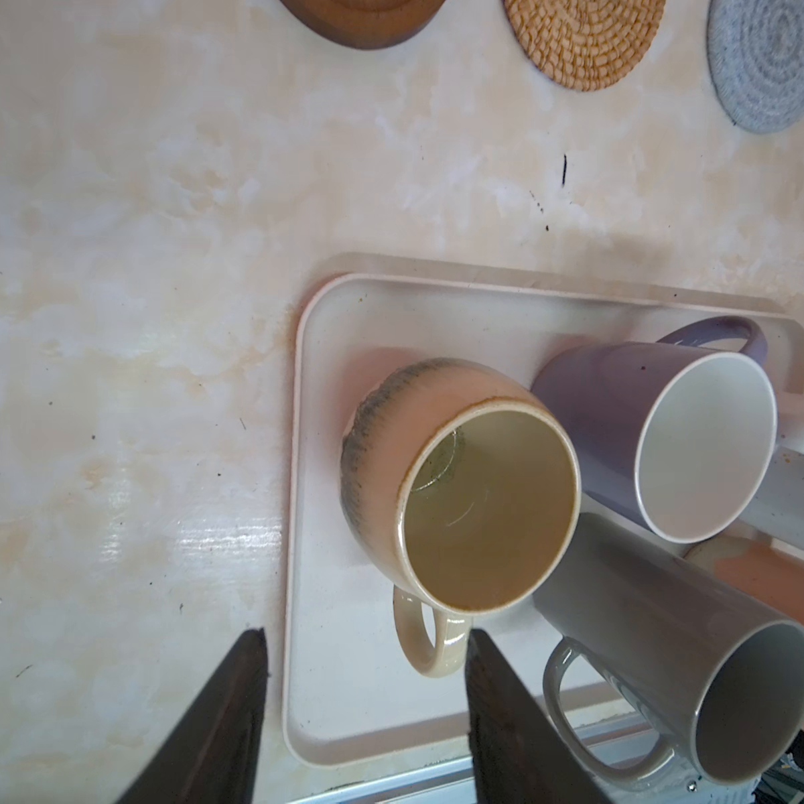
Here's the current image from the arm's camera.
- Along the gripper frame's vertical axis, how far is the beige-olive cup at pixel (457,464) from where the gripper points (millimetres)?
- down by 60 mm
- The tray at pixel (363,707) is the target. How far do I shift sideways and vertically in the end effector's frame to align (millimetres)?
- right by 2 mm / down by 203 mm
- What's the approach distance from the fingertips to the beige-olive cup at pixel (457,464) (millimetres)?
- 149 mm
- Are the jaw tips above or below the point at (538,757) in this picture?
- above
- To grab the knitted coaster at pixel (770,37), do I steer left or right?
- right
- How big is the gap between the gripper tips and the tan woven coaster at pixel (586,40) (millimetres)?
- 308 mm
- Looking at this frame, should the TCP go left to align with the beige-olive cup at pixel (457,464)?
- nope
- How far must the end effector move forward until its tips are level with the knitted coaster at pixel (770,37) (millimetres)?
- 285 mm
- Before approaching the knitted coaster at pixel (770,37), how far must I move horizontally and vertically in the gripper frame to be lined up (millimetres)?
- right by 263 mm / up by 149 mm
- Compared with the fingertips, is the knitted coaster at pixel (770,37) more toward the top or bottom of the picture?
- top
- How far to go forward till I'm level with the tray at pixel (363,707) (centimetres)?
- 10.8 cm
